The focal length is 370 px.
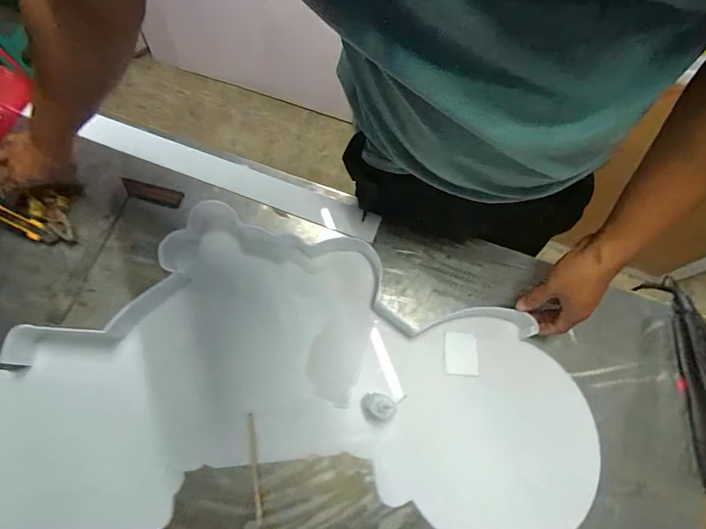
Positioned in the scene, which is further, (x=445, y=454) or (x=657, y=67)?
(x=445, y=454)

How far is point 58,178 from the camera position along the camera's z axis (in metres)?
0.609

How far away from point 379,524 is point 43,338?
1.766 ft

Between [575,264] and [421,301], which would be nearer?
[575,264]

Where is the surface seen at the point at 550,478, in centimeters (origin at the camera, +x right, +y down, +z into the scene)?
(27.0, 29.3, 50.7)

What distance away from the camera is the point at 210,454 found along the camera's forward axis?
497mm

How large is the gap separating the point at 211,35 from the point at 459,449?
1.663 m

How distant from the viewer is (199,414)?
0.517m

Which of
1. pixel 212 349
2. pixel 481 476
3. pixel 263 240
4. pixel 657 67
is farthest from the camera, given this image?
pixel 263 240

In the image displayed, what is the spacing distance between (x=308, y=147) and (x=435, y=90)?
1.430m

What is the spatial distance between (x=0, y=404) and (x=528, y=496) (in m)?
0.798

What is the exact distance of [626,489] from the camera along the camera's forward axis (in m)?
0.504

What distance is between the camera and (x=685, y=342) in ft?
1.829

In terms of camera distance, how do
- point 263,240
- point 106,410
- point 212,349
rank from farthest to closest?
1. point 106,410
2. point 263,240
3. point 212,349

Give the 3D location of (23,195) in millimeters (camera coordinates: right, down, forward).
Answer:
(-537, -113, 604)

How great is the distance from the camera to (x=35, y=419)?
63.8cm

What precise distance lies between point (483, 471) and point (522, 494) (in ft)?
0.185

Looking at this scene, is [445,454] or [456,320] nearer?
[445,454]

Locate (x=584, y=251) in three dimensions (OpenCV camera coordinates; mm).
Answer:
(270, -16, 431)

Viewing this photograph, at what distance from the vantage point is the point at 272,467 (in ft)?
1.633

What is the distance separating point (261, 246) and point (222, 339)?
6.29 inches

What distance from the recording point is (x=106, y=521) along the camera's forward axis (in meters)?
0.741

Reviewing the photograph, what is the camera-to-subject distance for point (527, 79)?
0.269 metres
